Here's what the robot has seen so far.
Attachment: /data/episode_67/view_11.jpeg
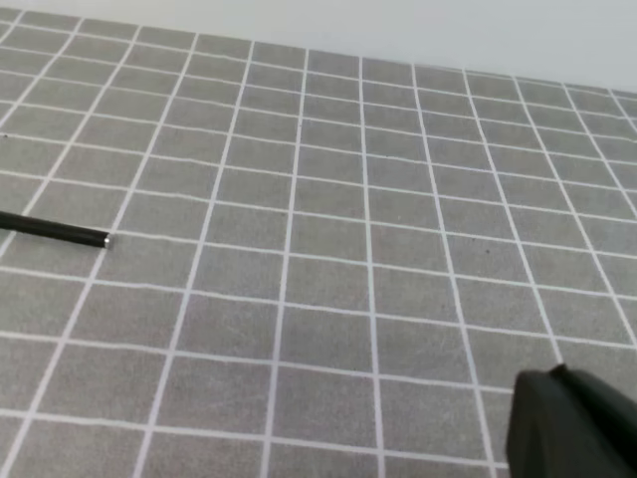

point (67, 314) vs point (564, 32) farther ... point (564, 32)
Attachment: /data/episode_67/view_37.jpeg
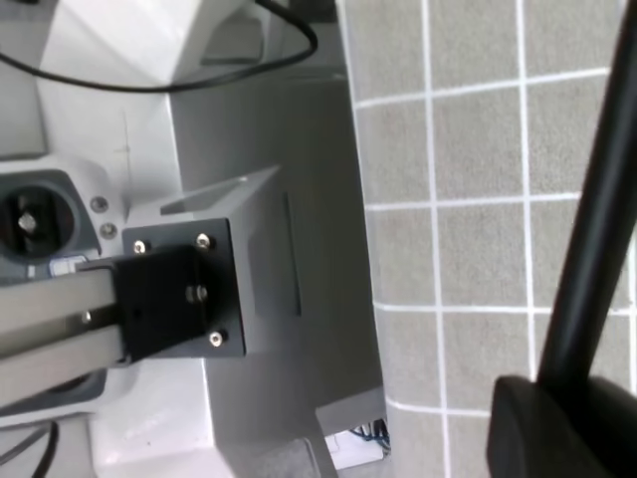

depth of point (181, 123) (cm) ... 47
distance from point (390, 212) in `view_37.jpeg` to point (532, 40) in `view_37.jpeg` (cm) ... 10
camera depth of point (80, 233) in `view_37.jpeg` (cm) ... 42
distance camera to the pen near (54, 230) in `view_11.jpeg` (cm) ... 34
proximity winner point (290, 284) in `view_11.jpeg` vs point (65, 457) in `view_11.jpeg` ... point (65, 457) in `view_11.jpeg`
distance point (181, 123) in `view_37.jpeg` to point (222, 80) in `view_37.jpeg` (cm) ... 5
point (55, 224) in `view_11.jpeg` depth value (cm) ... 34
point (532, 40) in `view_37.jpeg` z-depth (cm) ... 26
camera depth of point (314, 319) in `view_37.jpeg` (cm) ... 56
